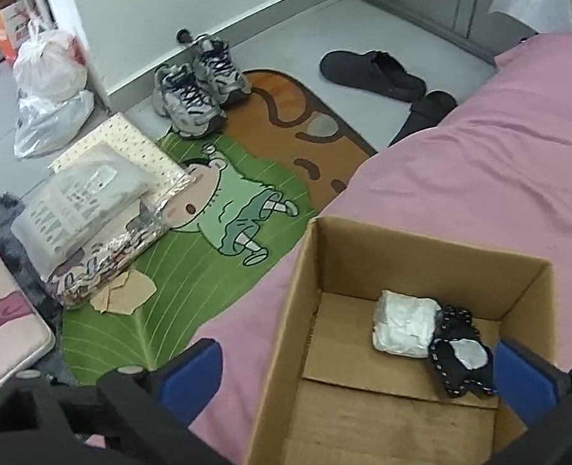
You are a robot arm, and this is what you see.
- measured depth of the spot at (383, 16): 142.1 centimetres.
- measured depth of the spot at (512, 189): 39.8 centimetres.
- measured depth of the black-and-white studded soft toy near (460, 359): 29.0 centimetres.
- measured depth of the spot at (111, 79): 116.3 centimetres.
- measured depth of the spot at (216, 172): 106.4 centimetres.
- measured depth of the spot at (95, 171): 102.7 centimetres.
